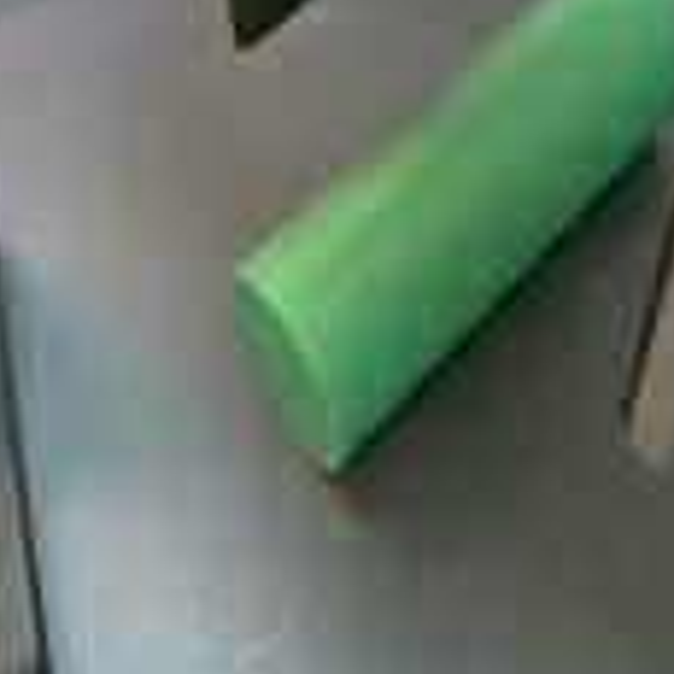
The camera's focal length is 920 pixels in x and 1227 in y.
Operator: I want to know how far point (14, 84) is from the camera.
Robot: 21.9 centimeters
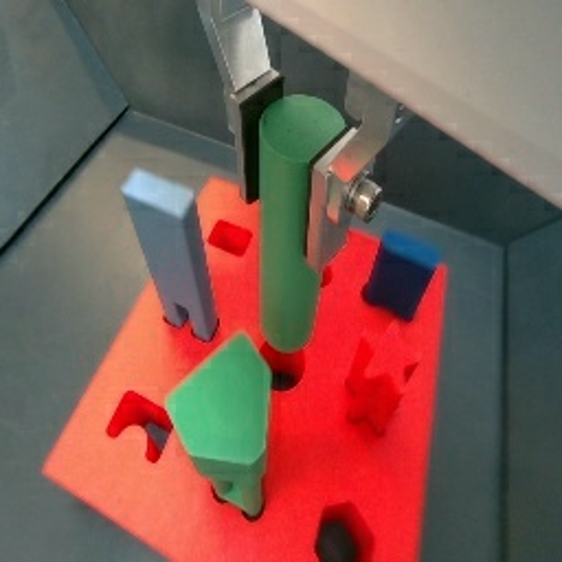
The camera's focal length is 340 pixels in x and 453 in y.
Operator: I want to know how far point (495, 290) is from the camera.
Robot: 34.5 centimeters
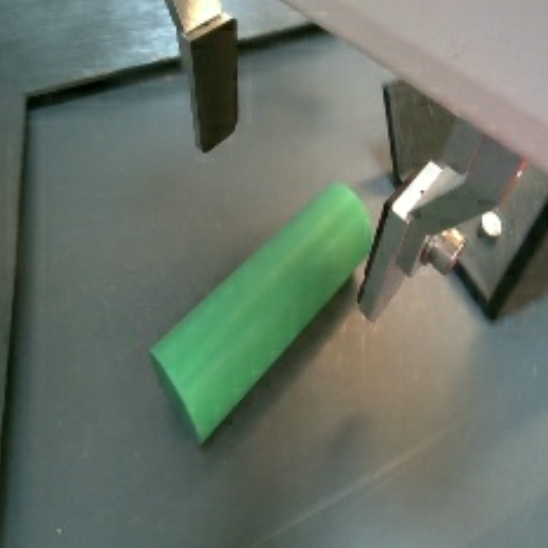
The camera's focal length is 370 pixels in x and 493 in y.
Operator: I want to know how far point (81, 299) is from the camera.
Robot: 17.5 centimeters
